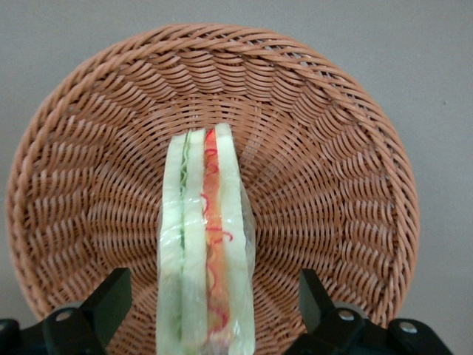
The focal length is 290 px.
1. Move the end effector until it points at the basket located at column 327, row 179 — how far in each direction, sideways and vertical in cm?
Right: 8.6 centimeters, up: 4.2 centimeters
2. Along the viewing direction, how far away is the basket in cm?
About 23.5 centimeters
